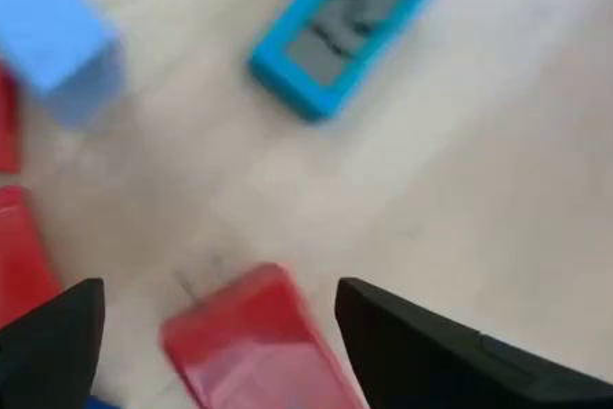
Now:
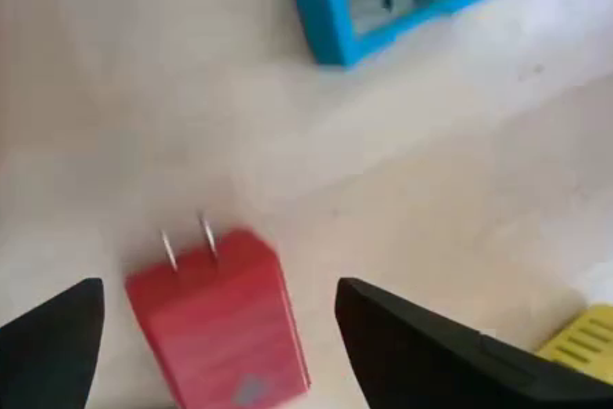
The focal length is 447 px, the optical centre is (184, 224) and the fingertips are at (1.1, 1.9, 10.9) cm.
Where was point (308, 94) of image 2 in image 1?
[309, 150]
